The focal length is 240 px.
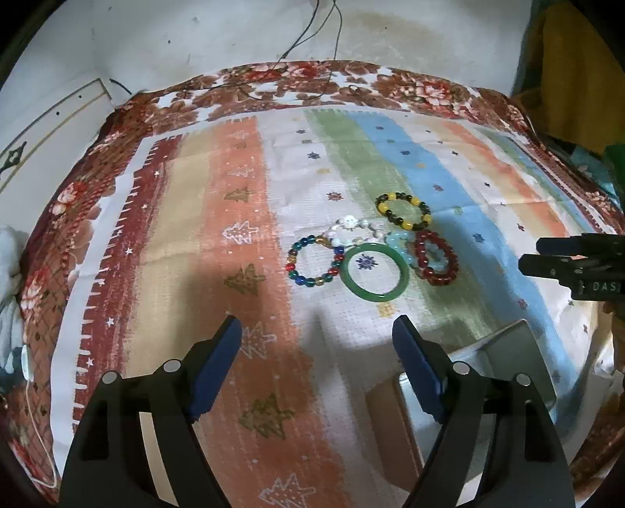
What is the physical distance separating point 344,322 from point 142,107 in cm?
92.4

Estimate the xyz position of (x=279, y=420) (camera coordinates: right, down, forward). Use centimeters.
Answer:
(-2.9, 12.7, 15.6)

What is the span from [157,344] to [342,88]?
866mm

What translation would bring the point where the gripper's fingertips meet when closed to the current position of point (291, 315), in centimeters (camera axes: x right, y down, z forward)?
(-2.3, 1.9, 9.1)

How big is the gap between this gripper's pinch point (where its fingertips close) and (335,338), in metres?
0.088

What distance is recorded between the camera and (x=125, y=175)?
359 mm

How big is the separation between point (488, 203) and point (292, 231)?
1.188ft

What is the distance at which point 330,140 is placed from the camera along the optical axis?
1.448ft

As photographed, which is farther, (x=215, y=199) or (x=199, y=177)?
(x=199, y=177)

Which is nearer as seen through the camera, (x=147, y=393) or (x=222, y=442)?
(x=147, y=393)

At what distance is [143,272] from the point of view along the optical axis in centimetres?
23.8

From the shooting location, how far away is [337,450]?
143mm

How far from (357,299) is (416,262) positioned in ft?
0.296

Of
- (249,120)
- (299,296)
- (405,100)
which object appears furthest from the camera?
(405,100)

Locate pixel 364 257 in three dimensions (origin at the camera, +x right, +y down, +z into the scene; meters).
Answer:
(0.054, -0.001, 0.269)

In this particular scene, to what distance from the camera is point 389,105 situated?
0.634 m

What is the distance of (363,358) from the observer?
19.8 centimetres

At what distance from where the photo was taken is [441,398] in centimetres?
6.1

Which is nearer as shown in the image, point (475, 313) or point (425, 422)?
point (425, 422)

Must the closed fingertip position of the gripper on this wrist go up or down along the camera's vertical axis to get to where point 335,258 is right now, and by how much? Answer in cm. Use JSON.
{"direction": "up", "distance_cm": 3.4}

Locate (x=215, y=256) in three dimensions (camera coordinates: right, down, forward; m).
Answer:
(-0.116, -0.002, 0.259)

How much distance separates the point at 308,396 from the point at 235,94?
795 millimetres

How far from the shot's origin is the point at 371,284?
247 millimetres

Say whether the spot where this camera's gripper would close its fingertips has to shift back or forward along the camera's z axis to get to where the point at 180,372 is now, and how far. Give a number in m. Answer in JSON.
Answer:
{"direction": "back", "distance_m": 0.064}

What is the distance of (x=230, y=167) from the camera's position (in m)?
0.369

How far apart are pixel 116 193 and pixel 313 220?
39.0cm

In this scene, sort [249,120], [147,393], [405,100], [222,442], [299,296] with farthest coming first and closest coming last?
[405,100]
[249,120]
[299,296]
[222,442]
[147,393]
